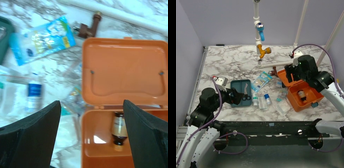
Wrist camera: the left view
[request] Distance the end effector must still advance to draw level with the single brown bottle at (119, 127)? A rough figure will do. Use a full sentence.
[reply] The along-axis distance from the fingertips to the single brown bottle at (119, 127) works out to 63 mm.
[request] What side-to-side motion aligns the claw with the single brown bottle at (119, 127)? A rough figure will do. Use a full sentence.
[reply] To line the gripper up with the single brown bottle at (119, 127), it needs to move 65 mm right.
